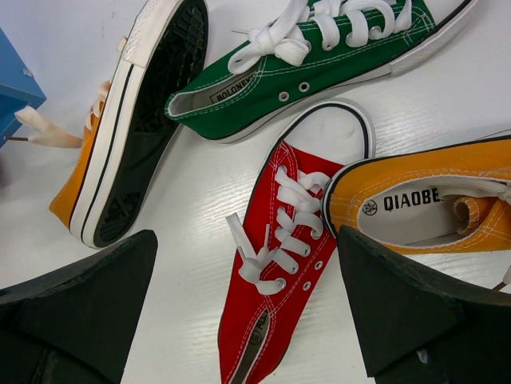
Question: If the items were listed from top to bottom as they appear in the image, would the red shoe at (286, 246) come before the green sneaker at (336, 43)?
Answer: no

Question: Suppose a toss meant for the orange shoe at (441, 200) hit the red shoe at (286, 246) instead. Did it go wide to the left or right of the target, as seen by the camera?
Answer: left

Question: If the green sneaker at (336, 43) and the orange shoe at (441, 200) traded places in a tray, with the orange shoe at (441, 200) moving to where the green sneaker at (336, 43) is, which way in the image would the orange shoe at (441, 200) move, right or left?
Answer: left

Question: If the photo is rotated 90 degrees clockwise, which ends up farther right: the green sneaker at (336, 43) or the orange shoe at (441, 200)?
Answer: the green sneaker

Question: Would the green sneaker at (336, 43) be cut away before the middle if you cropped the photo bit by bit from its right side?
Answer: yes

